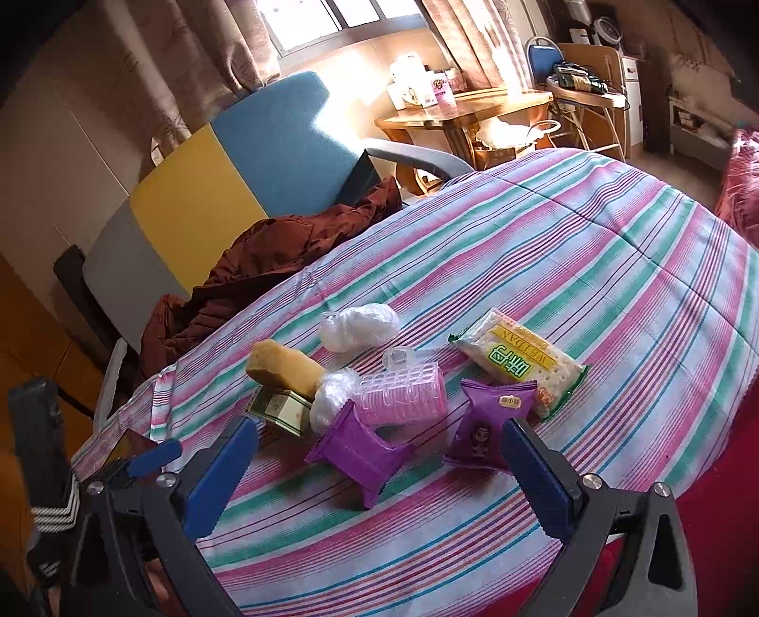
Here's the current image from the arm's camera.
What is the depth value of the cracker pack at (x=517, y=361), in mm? around 194 mm
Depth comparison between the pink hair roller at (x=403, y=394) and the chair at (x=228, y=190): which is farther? the chair
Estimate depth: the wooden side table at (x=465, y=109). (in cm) around 67.2 cm
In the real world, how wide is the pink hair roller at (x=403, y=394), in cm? around 6.7 cm
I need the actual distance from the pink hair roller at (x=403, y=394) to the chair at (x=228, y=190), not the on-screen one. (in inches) around 33.7 in
